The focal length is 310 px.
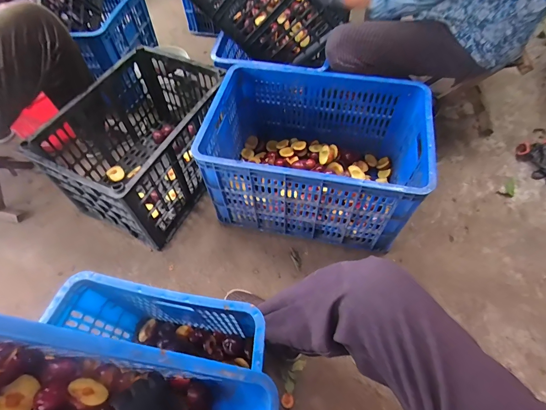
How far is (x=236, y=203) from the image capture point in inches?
33.88

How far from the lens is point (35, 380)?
0.423m

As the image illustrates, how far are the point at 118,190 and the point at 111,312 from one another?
270mm

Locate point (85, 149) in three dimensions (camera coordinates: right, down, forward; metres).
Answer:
(-0.564, -0.167, 0.929)

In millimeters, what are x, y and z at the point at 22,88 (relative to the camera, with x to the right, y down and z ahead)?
(-649, -301, 798)

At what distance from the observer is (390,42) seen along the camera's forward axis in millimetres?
1031

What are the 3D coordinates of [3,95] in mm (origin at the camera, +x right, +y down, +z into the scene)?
(-670, -272, 765)

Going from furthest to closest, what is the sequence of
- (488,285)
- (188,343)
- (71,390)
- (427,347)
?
(488,285), (188,343), (71,390), (427,347)

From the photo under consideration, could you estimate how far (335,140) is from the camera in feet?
3.437

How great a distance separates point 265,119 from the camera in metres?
1.033

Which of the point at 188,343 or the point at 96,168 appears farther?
the point at 96,168

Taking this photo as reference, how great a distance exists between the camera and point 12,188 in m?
0.993

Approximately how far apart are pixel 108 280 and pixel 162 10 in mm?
1388

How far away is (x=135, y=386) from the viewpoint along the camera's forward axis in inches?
17.28

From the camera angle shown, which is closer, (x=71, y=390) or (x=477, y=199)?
(x=71, y=390)

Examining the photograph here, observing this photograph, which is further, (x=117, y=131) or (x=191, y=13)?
(x=191, y=13)

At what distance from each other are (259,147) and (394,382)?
0.835 m

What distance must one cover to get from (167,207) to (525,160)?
1.128m

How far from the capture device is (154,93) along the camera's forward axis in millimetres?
1106

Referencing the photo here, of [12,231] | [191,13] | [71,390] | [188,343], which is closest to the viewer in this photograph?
[71,390]

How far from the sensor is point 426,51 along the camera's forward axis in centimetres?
95.8

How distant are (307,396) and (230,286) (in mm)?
329

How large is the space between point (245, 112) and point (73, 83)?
52.0 cm
